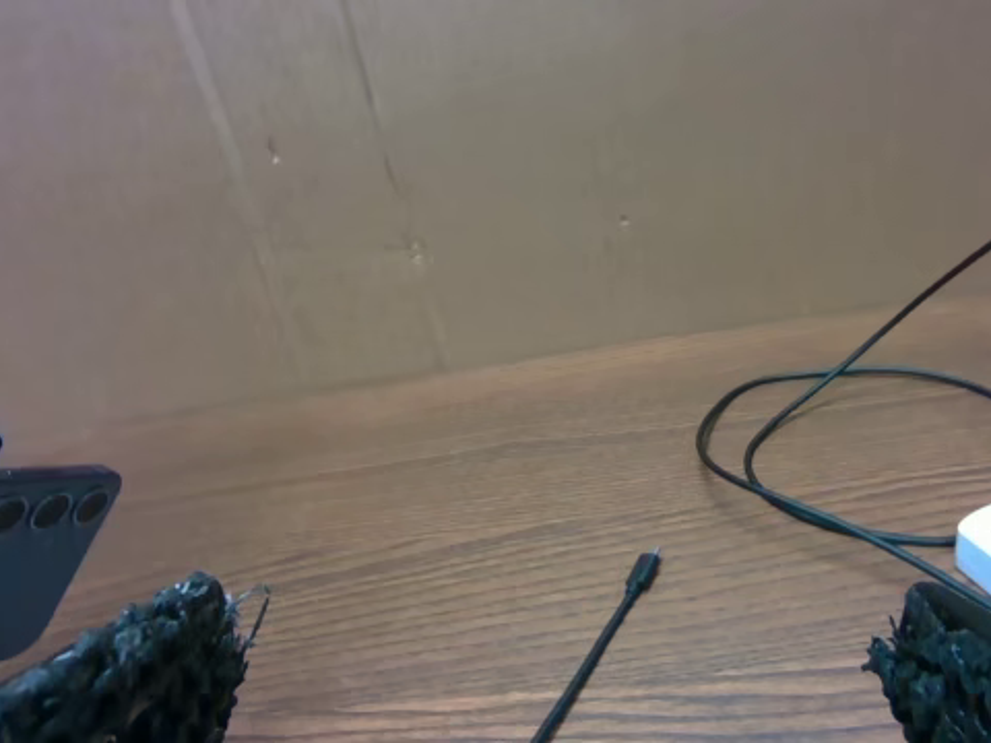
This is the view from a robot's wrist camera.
Tool tip moves 6.5 cm along its heading. Still short of the phone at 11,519 afterwards? Write 1 for yes and 0 for no.

1

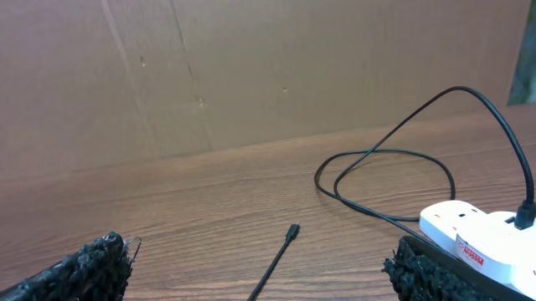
Tool tip moves 30 cm along its heading. Still short of the white adapter at 475,234 afterwards? Write 1 for yes and 0 for no.

0

